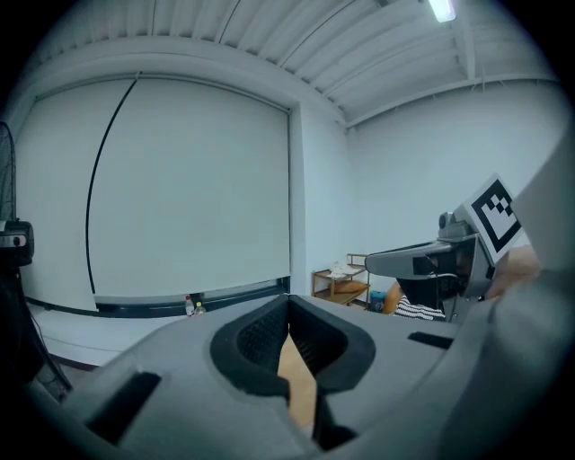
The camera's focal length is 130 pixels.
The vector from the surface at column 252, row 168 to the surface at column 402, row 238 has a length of 1900 millimeters.
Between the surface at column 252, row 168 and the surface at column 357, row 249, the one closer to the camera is the surface at column 252, row 168.
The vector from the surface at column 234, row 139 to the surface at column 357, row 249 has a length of 2007 millimeters.
